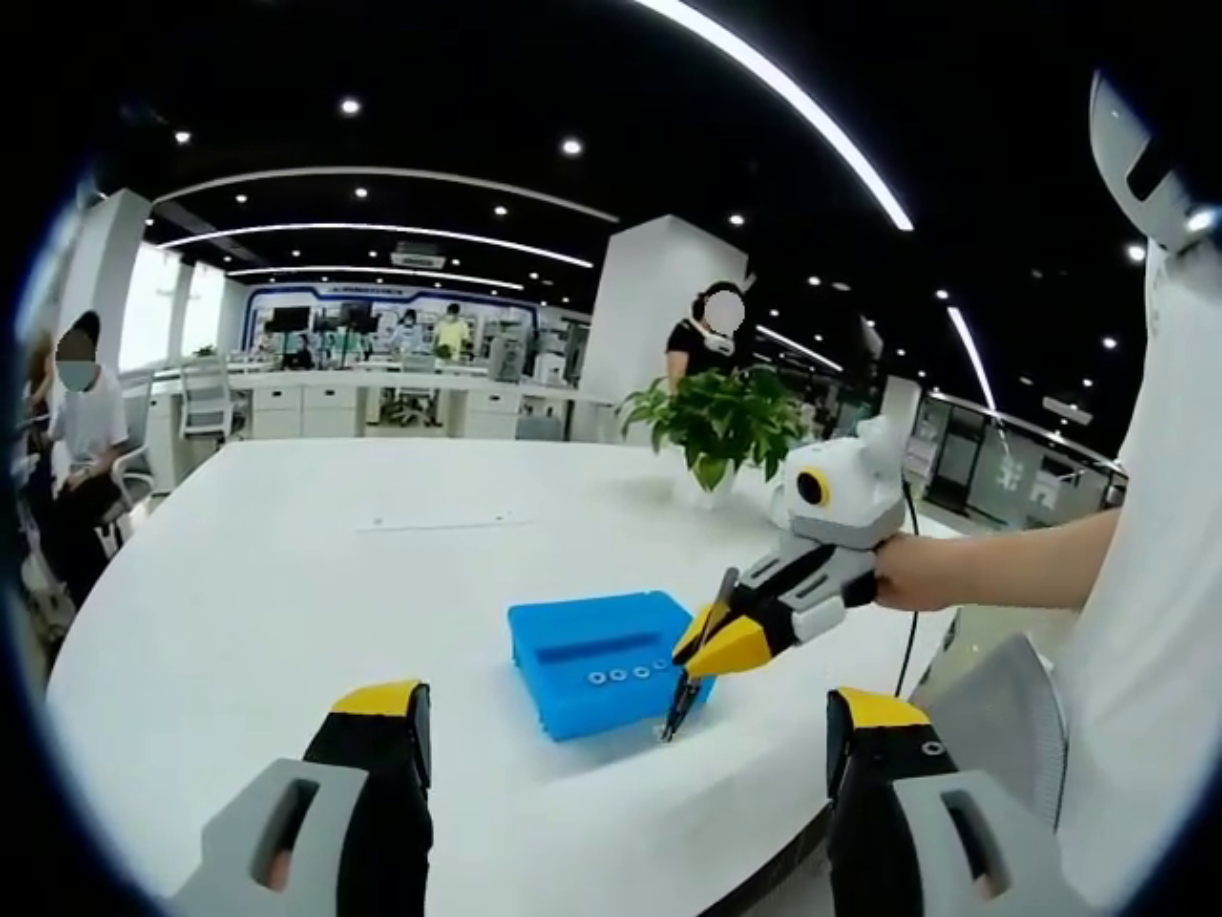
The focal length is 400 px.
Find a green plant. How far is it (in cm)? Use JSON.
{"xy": [736, 419], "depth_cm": 76.4}
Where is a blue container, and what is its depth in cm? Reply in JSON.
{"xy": [592, 658], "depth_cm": 36.3}
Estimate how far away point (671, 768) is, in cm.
25.4
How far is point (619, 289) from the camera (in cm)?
319.9
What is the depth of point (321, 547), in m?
0.413
